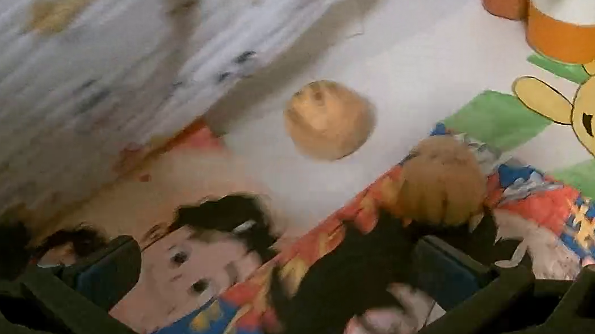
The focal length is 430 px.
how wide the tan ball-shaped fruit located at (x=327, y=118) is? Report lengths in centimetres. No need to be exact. 5 cm
